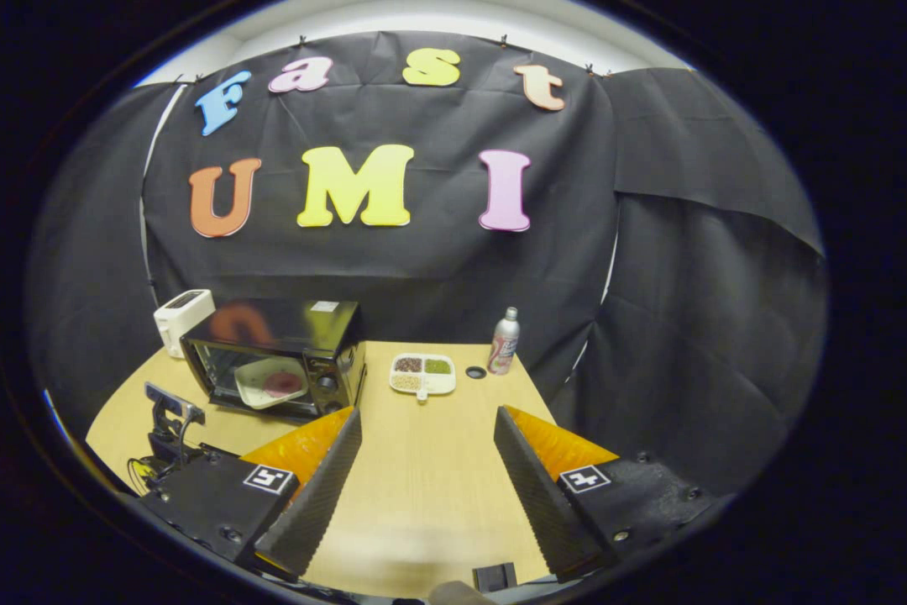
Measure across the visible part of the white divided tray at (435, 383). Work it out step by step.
Physical span ≈ 15.7 cm
Edge pixels: (390, 376), (454, 376)
Span in the image = 454 − 390 = 64 px
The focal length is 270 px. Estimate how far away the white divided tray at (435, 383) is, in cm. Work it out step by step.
Depth = focal length × physical span ÷ span in the image = 270 × 15.7 ÷ 64 = 66.2 cm
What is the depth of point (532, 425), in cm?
11.2
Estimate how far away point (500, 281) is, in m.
0.80
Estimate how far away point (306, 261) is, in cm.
73.0
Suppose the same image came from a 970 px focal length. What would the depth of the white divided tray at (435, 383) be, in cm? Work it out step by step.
Depth = focal length × physical span ÷ span in the image = 970 × 15.7 ÷ 64 = 238.0 cm
